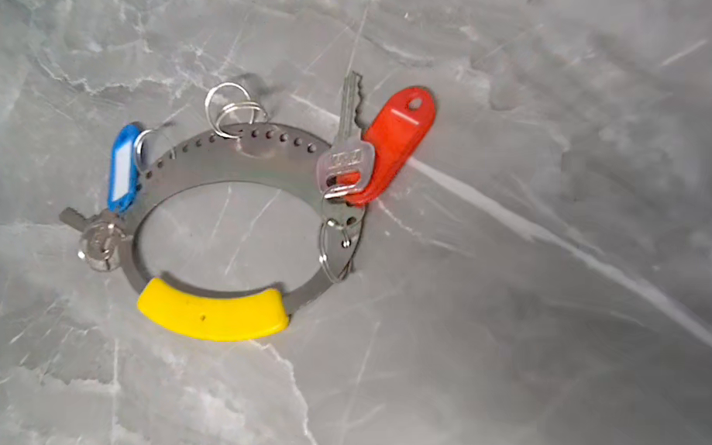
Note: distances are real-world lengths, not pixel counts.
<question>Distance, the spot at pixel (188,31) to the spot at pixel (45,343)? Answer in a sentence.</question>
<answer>The straight-line distance between the spot at pixel (188,31) and the spot at pixel (45,343) is 7.0 in.</answer>
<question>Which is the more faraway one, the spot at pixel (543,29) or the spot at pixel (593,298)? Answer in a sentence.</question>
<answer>Given the spot at pixel (543,29) and the spot at pixel (593,298), the farther one from the lens is the spot at pixel (543,29).</answer>
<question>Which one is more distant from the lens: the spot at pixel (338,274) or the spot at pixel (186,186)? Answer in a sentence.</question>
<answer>Of the pair the spot at pixel (338,274) and the spot at pixel (186,186), the one farther out is the spot at pixel (186,186).</answer>
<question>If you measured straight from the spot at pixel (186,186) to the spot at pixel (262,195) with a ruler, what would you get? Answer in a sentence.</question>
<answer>The actual distance between the spot at pixel (186,186) and the spot at pixel (262,195) is close to 1.7 in.</answer>
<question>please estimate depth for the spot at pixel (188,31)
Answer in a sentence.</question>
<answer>The spot at pixel (188,31) has a depth from the camera of 11.3 in.</answer>
